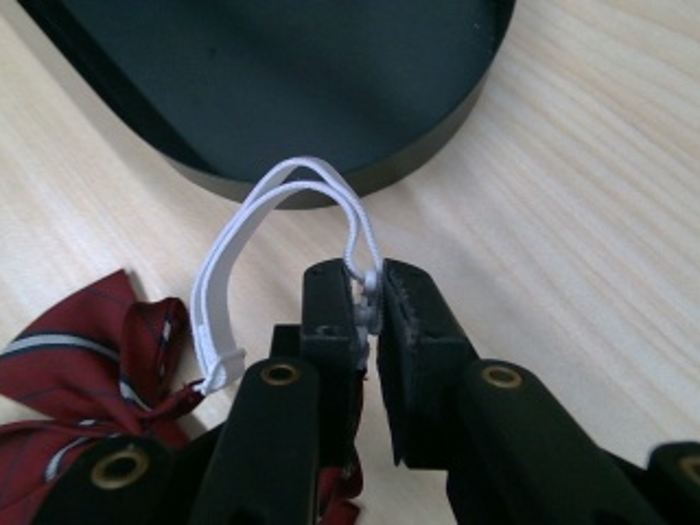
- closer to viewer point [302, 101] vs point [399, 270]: point [399, 270]
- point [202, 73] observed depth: 7.3 inches
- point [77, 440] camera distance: 6.2 inches
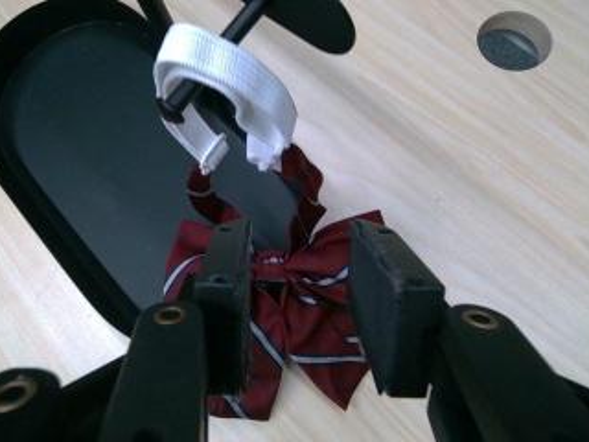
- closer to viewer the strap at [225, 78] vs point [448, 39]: the strap at [225, 78]
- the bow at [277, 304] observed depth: 8.8 inches
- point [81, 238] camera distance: 10.8 inches
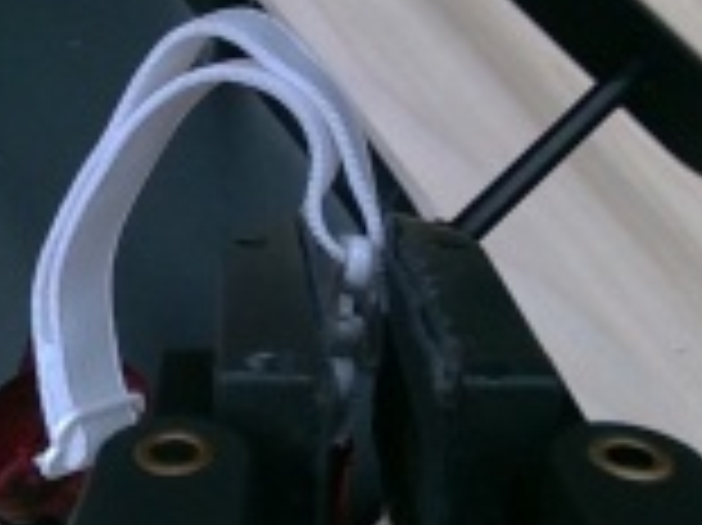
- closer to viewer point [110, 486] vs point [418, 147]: point [110, 486]
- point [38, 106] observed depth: 12.6 inches
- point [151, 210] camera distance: 12.5 inches
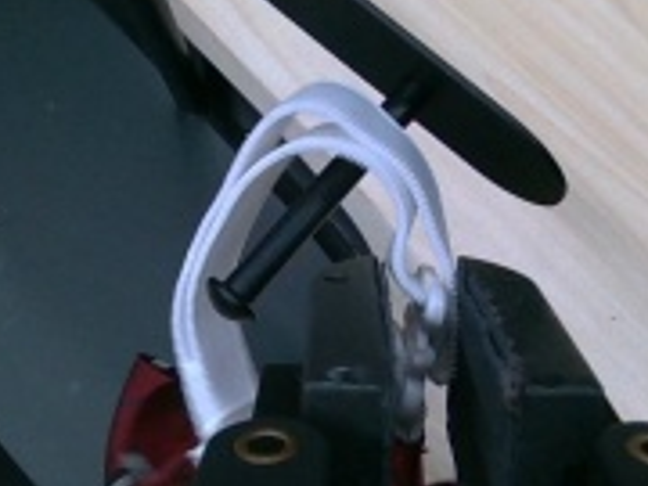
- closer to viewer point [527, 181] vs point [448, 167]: point [527, 181]
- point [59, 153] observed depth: 11.7 inches
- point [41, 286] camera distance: 11.3 inches
